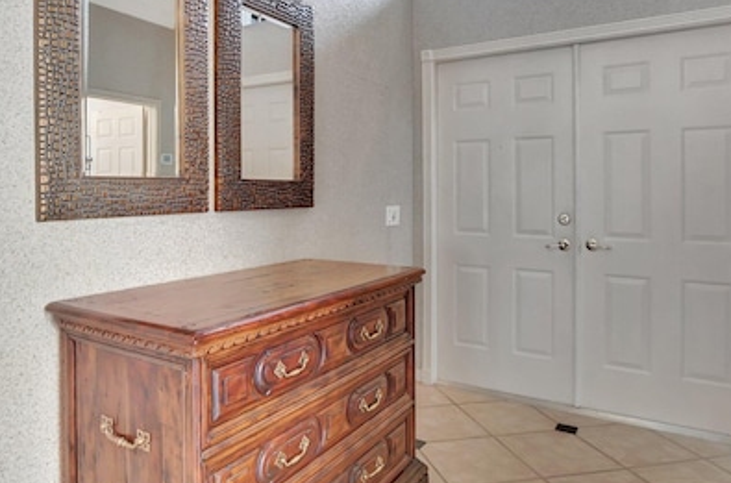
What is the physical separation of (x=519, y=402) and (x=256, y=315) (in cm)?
247

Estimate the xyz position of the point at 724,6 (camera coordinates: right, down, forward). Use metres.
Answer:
(1.74, -1.16, 2.63)

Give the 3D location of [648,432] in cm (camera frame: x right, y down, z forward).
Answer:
(145, 97, 299)

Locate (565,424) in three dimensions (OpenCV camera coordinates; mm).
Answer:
(1052, 965, 3035)

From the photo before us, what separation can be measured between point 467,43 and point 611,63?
2.63 ft

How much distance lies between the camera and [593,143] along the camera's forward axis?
2993mm

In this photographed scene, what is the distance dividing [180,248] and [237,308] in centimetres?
50

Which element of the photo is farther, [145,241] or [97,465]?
[145,241]

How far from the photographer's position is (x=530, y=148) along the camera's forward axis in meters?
3.13

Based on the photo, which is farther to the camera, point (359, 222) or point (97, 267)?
point (359, 222)

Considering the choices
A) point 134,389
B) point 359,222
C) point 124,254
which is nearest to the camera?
point 134,389

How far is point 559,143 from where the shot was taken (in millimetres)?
3063

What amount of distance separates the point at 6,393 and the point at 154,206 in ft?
2.07

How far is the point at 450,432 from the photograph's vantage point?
2.87m

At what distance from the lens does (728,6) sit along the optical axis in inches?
103

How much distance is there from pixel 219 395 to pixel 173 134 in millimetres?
871

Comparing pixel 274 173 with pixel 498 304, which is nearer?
pixel 274 173

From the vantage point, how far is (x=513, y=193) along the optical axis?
10.5 ft

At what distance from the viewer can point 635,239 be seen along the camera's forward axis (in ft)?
9.77

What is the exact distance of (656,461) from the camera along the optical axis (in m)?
2.66

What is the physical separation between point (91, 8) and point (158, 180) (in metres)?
0.53

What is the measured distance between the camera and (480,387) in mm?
3441

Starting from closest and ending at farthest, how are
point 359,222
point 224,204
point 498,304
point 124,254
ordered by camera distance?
1. point 124,254
2. point 224,204
3. point 359,222
4. point 498,304
